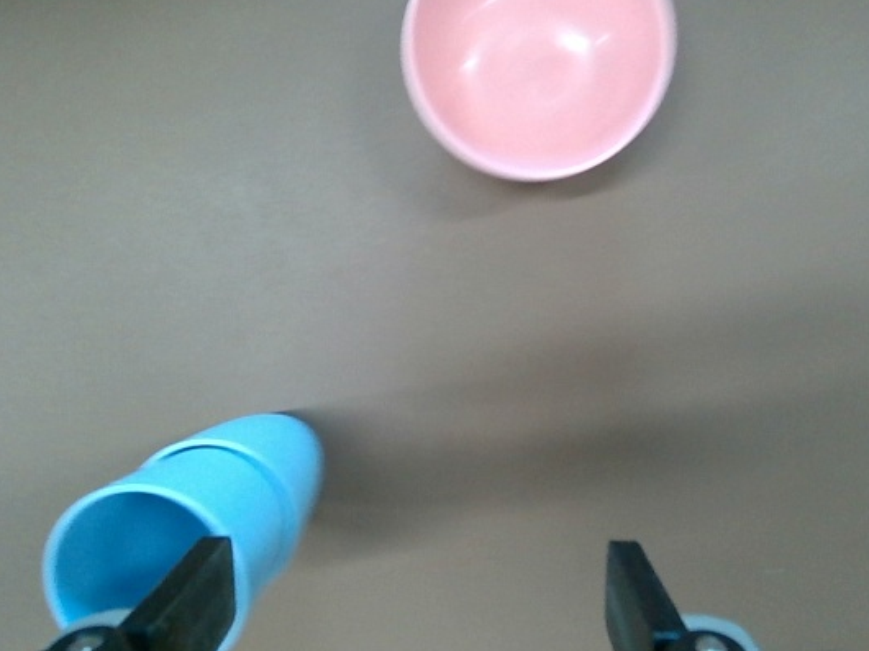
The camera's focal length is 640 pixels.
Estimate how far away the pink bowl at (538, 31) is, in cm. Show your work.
Physical size ≈ 13.8 cm
Edges: (402, 54), (674, 54)
Apparent size = 674 - 402 = 272 px
Depth = focal length × physical size / apparent size = 640 × 13.8 / 272 = 32.5 cm
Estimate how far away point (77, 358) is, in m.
0.390
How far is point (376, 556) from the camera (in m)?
0.401
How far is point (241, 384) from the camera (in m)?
0.391
